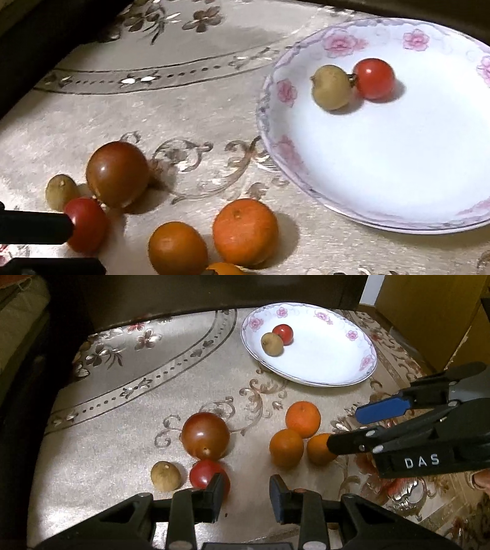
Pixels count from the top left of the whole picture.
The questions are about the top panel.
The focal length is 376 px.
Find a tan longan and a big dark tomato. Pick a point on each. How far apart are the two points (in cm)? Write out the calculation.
Tan longan: pixel (330, 86), depth ~ 23.1 cm
Big dark tomato: pixel (117, 174), depth ~ 20.9 cm
Gap across the image ~ 14.1 cm
Depth gap = 23.1 - 20.9 = 2.2 cm
Distance = sqrt(gap across the image**2 + depth gap**2) = sqrt(14.1**2 + 2.2**2) = 14.3 cm
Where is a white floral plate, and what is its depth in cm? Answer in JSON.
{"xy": [425, 178], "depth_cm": 20.7}
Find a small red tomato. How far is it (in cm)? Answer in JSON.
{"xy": [374, 78], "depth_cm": 23.1}
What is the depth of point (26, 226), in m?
0.17
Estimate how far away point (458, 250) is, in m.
0.19
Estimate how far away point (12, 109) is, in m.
0.31
